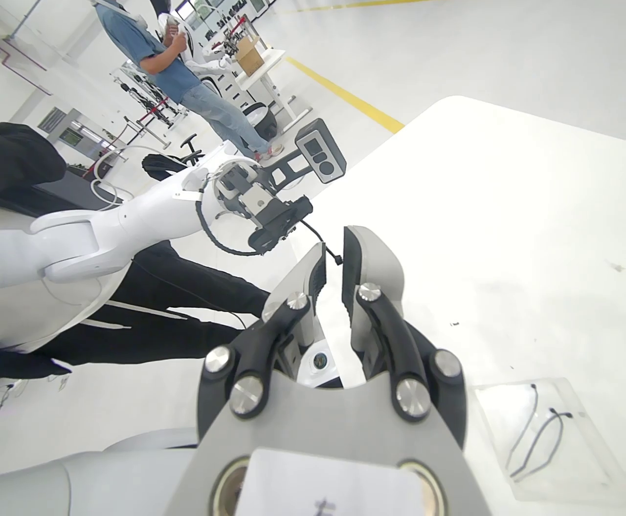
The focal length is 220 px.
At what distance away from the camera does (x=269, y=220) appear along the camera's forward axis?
0.575 feet

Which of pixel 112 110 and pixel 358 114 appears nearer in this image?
pixel 358 114

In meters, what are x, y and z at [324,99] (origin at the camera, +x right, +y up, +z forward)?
(-0.081, 1.641, 2.521)

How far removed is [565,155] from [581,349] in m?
0.31

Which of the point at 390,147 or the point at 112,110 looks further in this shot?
the point at 112,110

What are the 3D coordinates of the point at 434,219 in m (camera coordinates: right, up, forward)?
(0.203, 0.044, 0.433)

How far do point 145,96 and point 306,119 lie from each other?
4.38 metres

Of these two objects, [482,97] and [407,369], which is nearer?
[407,369]

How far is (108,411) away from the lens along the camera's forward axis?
165.2 centimetres

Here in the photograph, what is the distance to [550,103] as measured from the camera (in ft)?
3.81

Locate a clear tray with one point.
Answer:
(592, 440)

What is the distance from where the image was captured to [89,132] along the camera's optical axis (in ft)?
14.41

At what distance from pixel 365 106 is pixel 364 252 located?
2349mm

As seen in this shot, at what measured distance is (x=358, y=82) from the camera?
7.653 ft

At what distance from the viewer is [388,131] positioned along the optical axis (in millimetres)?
1701

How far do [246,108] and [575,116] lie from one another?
3.00 metres

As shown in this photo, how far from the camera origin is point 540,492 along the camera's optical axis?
0.22m

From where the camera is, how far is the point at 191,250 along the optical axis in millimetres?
2357
